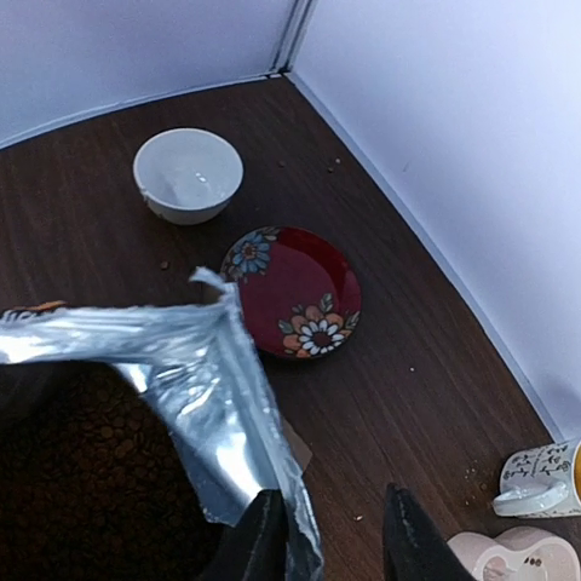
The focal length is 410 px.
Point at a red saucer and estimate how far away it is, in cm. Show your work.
Position in the image: (299, 287)
Edges: (264, 228), (327, 354)
Size in the image = √((327 - 264)² + (354 - 228)²) = 141 px
Physical size ≈ 15.7 cm
Distance = focal length · physical size / size in the image = 410 · 15.7 / 141 = 45.7 cm
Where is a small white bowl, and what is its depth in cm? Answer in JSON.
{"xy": [189, 170], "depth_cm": 44.6}
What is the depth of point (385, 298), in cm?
49.5
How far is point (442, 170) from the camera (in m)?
0.527
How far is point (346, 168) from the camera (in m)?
0.575
